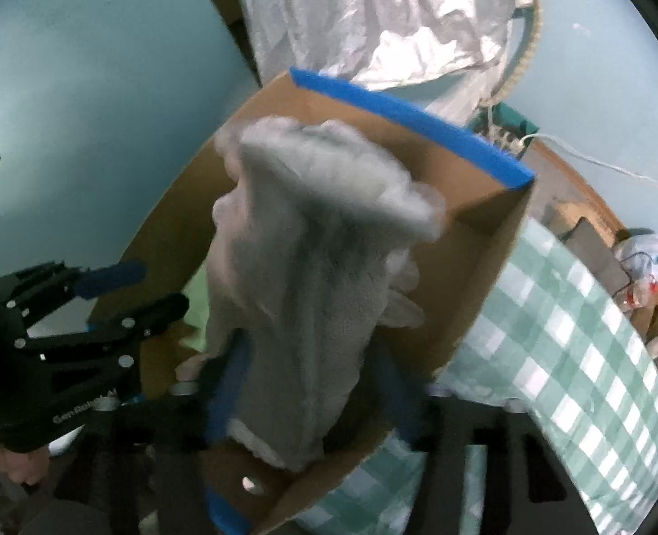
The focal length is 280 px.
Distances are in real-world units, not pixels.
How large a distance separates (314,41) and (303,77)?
0.334ft

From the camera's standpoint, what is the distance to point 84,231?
230 mm

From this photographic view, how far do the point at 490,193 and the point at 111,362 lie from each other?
0.818 feet

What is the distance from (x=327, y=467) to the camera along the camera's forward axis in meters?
0.152

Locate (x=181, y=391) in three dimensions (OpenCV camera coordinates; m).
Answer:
(-0.046, 0.039, 0.072)

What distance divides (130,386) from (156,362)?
0.166 m

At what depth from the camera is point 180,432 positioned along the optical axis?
5.7 cm

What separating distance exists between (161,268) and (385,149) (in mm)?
230

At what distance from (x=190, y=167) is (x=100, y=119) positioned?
0.420ft

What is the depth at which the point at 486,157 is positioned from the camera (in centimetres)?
15.2

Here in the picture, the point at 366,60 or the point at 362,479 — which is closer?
the point at 362,479

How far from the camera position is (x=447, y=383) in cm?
21.0

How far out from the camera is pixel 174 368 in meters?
0.237

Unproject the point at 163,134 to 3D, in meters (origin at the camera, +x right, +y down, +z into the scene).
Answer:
(-0.180, -0.148, 0.240)

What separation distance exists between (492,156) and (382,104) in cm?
8.9

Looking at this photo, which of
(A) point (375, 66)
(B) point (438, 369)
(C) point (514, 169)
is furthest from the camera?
(A) point (375, 66)

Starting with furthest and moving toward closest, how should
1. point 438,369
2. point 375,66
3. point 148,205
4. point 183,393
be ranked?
point 375,66 > point 148,205 > point 438,369 > point 183,393

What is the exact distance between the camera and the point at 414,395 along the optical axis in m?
0.077

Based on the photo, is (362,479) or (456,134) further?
(362,479)

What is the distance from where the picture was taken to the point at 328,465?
15.5cm

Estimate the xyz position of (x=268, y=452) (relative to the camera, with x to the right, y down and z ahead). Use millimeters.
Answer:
(-45, 147, 180)

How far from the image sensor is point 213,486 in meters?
0.136

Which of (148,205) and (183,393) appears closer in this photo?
(183,393)
